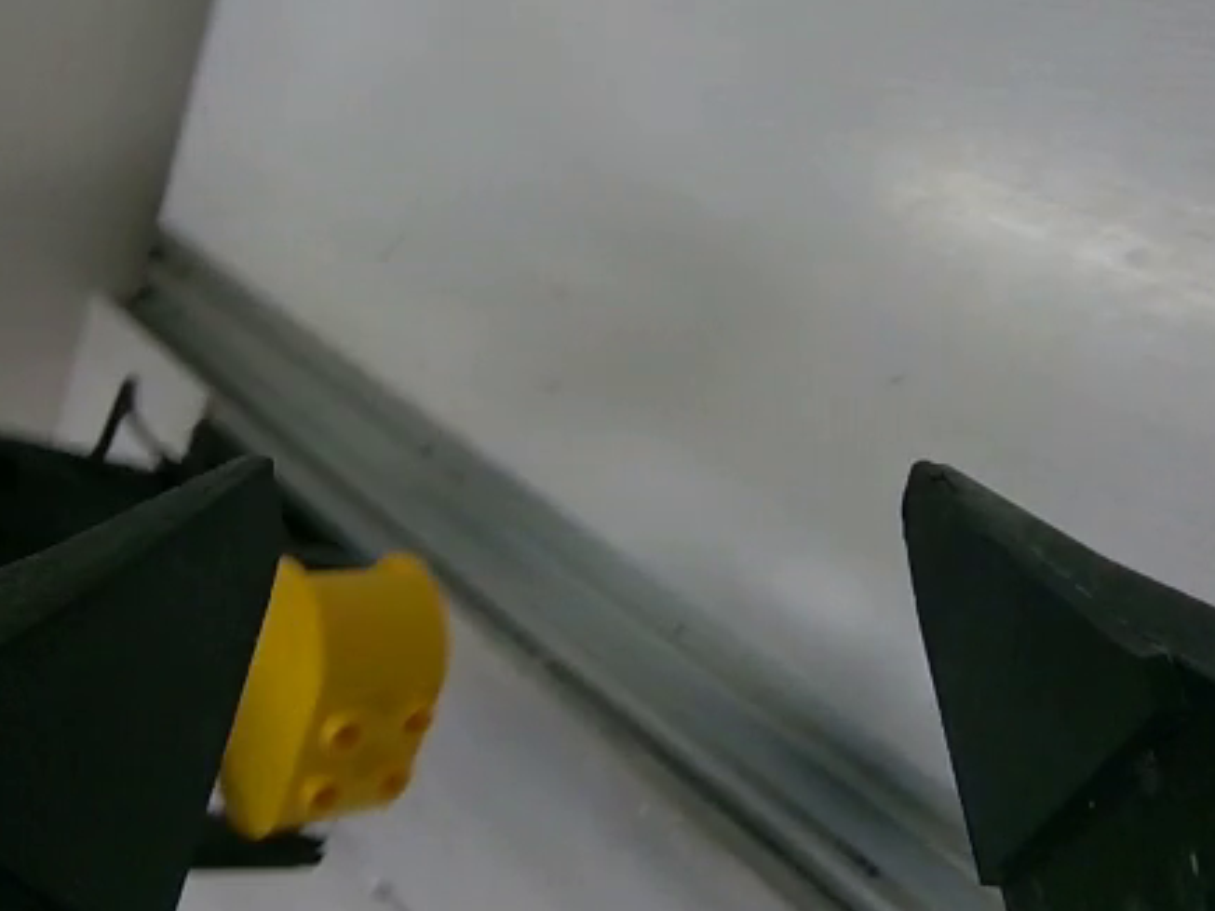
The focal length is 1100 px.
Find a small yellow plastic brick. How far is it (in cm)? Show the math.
Pixel: (347, 660)
Opposite edges: (303, 823), (378, 562)
Size in pixels = √((378 − 303)² + (823 − 562)²) = 272 px
Physical size ≈ 5.5 cm
Distance from the camera = focal length × physical size / size in pixels = 1100 × 5.5 / 272 = 22.2 cm
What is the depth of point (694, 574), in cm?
41.2
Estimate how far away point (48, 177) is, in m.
0.737
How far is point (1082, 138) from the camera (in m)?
0.326
